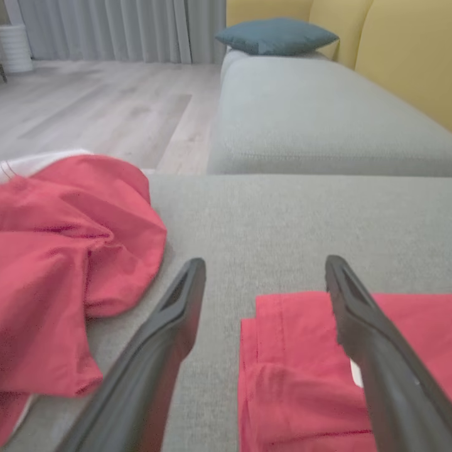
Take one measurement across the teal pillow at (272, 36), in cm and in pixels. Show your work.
Physical span ~ 64.5 cm
Opposite edges: (215, 36), (338, 36)
Span in the image = 338 - 215 = 123 px
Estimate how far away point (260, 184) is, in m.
0.384
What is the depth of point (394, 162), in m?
0.592
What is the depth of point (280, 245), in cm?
28.2
